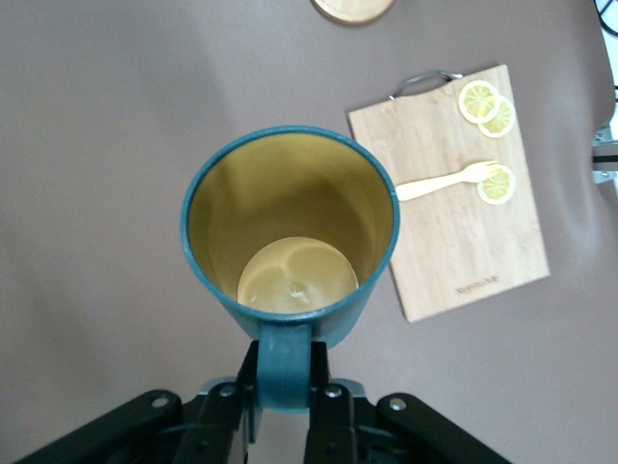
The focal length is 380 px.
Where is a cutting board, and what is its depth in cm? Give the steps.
Location: (464, 250)
Opposite edges: (427, 91), (486, 297)
Span in the image = sqrt((486 - 427)^2 + (297 - 91)^2) = 214 px
True span: about 32.6 cm
Distance = focal length * true span / span in the image = 380 * 32.6 / 214 = 57.9 cm
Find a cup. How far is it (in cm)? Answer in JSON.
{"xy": [291, 215], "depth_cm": 21.6}
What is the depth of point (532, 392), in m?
0.64
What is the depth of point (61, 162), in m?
0.51
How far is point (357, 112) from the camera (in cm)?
52.5
